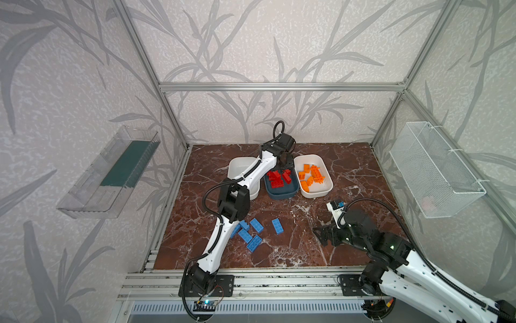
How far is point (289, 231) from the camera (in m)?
0.893
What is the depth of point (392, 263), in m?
0.513
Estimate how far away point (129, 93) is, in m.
0.794
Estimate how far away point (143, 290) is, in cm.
74.6
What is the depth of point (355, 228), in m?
0.561
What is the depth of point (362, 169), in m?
1.112
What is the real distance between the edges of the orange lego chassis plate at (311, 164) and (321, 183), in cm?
11.2
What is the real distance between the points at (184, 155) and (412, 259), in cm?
119.4
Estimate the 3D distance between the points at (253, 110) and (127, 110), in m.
0.567
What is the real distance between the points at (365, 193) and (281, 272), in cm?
57.2
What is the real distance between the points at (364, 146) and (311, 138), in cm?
32.6
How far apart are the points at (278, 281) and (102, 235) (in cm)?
64.5
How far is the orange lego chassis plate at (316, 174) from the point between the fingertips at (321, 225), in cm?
33.4
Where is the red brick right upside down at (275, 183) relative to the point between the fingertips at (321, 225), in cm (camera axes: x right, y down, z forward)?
-16.8, -13.1, 26.3
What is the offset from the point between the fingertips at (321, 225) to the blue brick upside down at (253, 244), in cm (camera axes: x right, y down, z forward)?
-26.7, 10.4, 7.7
